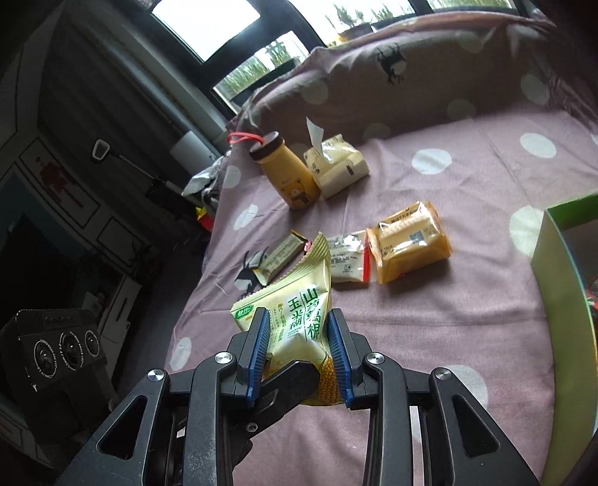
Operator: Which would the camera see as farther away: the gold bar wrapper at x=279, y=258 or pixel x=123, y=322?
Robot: pixel x=123, y=322
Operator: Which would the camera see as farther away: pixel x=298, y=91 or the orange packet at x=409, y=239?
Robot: pixel x=298, y=91
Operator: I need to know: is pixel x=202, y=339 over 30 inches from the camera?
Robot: no
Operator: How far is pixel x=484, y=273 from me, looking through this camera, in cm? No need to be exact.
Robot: 16 centimeters
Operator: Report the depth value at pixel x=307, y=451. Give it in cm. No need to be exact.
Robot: 15 centimeters
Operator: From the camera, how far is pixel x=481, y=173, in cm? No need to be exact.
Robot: 22 centimeters
